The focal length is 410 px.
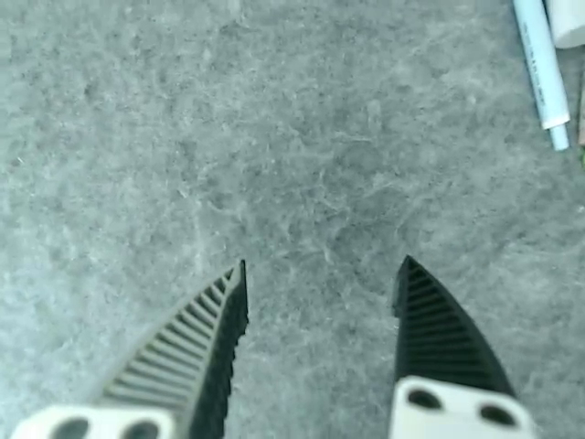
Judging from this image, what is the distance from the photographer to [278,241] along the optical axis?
171 millimetres

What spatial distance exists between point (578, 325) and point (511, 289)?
2.9 centimetres

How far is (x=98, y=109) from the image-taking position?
7.16 inches

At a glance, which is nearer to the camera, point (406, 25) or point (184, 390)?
point (184, 390)

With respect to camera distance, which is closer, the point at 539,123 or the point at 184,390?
the point at 184,390

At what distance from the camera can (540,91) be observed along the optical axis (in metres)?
0.178

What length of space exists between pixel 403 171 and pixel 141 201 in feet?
0.367

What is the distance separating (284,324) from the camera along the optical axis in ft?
0.546

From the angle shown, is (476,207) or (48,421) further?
(476,207)

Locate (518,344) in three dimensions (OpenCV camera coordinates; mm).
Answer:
(90, 49, 164)

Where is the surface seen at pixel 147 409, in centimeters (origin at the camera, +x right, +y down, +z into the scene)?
(-2.6, 3.4, 7.6)

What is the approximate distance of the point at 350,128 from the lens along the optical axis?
178 millimetres

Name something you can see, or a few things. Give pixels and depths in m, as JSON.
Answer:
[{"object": "light blue pen", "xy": [541, 64], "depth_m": 0.179}]

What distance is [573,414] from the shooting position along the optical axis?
0.160 metres

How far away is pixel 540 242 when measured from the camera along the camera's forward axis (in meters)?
0.170

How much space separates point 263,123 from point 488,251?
108 millimetres

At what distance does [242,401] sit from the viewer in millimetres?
163

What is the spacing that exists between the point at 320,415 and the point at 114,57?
17.6 centimetres
